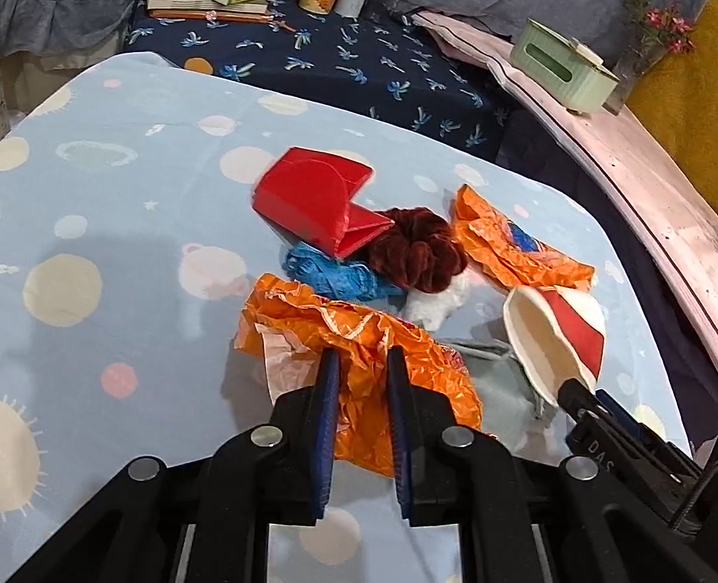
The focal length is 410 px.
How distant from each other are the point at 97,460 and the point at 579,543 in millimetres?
191

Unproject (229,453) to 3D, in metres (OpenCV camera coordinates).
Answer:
(-0.026, 0.033, 0.074)

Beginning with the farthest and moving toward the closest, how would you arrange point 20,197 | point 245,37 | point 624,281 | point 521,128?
point 521,128 > point 245,37 > point 624,281 > point 20,197

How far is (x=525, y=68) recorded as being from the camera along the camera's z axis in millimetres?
650

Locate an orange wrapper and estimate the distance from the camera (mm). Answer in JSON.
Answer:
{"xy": [361, 346], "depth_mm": 129}

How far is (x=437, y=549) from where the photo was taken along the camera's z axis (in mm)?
179

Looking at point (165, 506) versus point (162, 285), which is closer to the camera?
point (165, 506)

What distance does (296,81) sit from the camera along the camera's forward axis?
496 mm

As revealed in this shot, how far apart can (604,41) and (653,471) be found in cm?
133.3

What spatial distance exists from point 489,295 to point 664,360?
1.776 ft

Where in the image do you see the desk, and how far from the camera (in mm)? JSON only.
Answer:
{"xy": [31, 234], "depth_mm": 201}

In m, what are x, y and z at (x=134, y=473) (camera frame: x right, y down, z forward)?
(-0.043, 0.036, 0.064)

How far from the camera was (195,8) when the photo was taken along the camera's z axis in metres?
0.502

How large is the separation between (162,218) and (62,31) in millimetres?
653

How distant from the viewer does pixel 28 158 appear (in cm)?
23.2

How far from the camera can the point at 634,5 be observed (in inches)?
29.32

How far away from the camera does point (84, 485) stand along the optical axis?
14.1 centimetres

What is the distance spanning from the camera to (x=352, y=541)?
171mm

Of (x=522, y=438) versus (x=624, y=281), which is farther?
(x=624, y=281)
